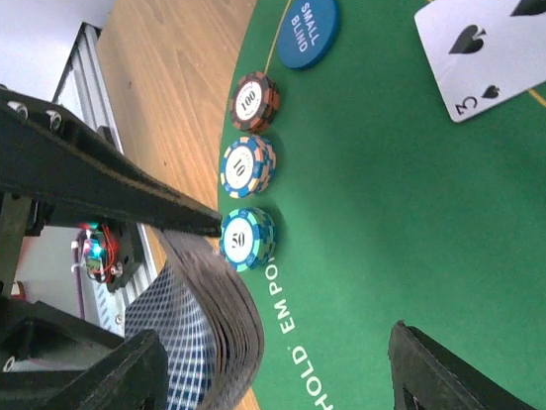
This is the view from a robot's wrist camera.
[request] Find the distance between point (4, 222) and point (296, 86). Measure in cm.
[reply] Approximately 17.7 cm.
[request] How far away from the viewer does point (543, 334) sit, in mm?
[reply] Approximately 140 mm.
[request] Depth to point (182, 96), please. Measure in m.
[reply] Approximately 0.356 m.
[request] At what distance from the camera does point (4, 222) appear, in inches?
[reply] Approximately 5.3 in.
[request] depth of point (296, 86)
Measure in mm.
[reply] Approximately 249 mm.
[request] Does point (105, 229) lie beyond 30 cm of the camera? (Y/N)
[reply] Y.
